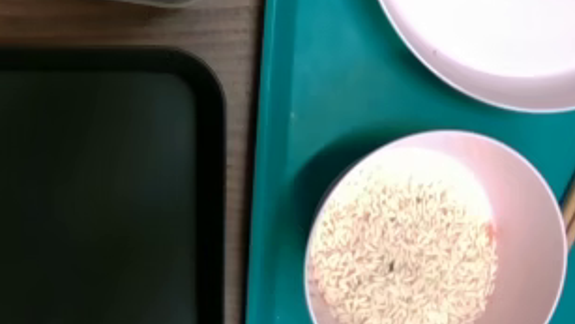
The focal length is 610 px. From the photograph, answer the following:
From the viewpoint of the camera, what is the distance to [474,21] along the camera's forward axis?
0.303 metres

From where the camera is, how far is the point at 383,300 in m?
0.296

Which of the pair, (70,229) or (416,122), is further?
(416,122)

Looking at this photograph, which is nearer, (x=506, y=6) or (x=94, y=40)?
(x=94, y=40)

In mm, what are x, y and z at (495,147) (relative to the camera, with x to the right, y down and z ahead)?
(92, -7, 274)

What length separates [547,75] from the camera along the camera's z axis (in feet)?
1.024

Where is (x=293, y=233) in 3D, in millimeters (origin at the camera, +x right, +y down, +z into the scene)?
(3, 35, 302)

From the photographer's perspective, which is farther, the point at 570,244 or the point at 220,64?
the point at 570,244

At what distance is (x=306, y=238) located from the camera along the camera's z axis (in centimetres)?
30.3

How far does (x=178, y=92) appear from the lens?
28.3 cm

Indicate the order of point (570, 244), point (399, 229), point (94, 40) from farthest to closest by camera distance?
point (570, 244), point (399, 229), point (94, 40)

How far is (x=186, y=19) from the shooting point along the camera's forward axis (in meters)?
0.280

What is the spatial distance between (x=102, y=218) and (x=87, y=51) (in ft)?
0.253

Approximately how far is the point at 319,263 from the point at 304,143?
5.8cm

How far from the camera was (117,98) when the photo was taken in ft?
0.913

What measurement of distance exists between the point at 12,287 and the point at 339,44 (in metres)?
0.193

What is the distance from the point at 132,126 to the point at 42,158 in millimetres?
43

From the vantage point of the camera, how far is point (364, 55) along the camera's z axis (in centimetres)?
29.7

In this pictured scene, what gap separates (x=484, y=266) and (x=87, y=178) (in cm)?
19.8

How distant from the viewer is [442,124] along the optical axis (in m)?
0.309

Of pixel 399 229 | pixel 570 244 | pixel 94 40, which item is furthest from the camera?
pixel 570 244

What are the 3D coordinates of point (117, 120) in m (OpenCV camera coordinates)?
(-0.079, -0.019, 0.279)

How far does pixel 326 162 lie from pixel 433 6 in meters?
0.091
